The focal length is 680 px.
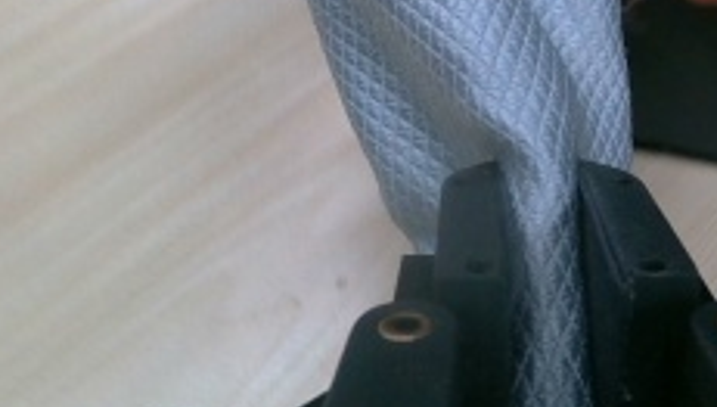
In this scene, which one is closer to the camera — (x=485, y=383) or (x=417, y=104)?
(x=485, y=383)

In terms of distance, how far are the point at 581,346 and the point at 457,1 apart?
0.162ft

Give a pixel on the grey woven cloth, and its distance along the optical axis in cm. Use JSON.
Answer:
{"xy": [482, 7], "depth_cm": 9.1}

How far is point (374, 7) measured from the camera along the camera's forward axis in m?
0.095

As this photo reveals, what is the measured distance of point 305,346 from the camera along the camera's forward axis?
0.691 feet

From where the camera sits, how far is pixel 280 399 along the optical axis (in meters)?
0.206

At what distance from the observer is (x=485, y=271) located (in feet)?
0.248

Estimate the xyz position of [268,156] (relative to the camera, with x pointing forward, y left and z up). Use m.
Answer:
(0.234, 0.029, 0.016)

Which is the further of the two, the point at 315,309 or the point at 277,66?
the point at 277,66

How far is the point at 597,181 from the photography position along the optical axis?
0.293 feet

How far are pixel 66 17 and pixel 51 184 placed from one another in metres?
0.065

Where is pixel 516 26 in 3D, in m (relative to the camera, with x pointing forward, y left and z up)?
(0.094, -0.023, 0.025)

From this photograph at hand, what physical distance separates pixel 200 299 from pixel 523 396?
0.484 ft

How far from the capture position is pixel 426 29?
90mm

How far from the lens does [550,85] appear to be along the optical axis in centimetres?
9.5

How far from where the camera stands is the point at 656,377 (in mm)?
72

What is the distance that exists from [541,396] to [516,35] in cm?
5.0

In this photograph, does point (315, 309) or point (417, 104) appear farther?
point (315, 309)
